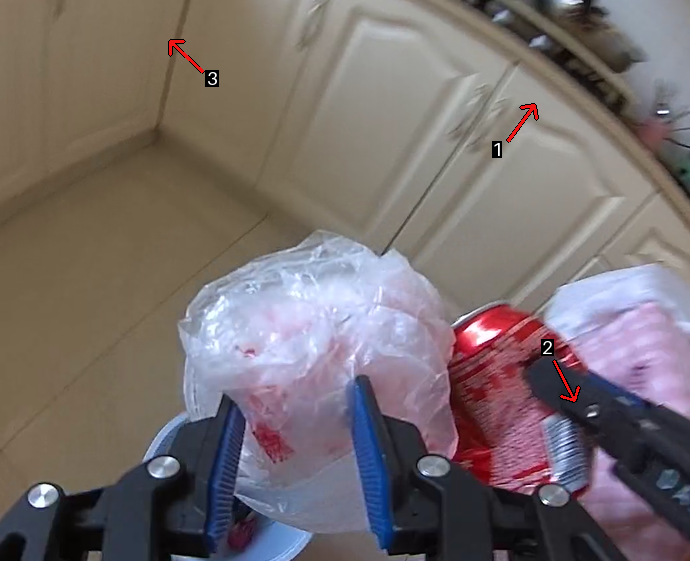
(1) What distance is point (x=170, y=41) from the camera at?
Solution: Roughly 0.926 m.
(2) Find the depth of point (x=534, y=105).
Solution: Roughly 0.717 m.
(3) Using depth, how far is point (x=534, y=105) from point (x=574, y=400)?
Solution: Roughly 0.766 m.
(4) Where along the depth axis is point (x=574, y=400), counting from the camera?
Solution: Roughly 0.139 m.
